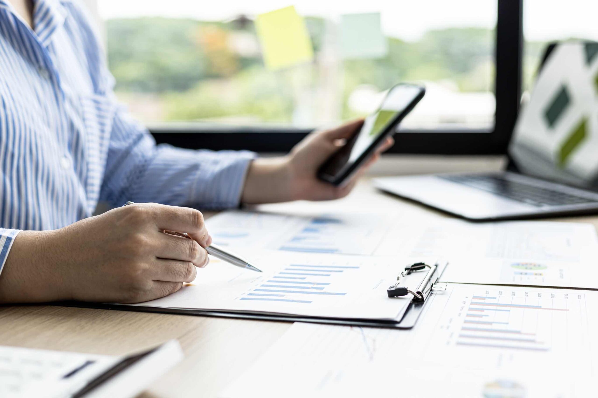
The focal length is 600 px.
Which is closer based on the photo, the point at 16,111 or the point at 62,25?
the point at 16,111

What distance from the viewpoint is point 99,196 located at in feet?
3.46

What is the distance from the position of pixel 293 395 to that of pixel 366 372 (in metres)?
0.06

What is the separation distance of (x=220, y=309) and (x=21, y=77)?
490 millimetres

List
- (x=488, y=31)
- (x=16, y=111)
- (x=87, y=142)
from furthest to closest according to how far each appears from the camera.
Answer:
(x=488, y=31), (x=87, y=142), (x=16, y=111)

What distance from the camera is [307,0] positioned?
1389mm

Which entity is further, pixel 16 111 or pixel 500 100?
pixel 500 100

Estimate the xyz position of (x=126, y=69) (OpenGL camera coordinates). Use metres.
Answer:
(-0.44, 0.33, -1.53)

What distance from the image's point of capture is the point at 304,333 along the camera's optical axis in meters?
0.47

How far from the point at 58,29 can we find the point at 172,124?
0.60 m

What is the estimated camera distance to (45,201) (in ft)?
2.63

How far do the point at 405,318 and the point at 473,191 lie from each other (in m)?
0.59

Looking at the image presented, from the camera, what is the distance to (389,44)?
4.50 feet

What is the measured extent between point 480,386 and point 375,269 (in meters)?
0.26

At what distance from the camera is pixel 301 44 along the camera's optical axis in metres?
1.38

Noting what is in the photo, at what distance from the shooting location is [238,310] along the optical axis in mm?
522

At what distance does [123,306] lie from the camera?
550 mm

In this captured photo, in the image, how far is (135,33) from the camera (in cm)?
151

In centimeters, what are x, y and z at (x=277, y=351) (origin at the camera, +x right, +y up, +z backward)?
(-2, -11, -44)

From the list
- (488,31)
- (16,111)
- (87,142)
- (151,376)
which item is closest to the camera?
(151,376)

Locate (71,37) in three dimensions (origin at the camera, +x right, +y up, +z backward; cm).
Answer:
(-38, 27, -100)

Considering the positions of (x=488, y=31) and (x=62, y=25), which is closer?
(x=62, y=25)

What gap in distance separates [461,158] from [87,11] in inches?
37.3
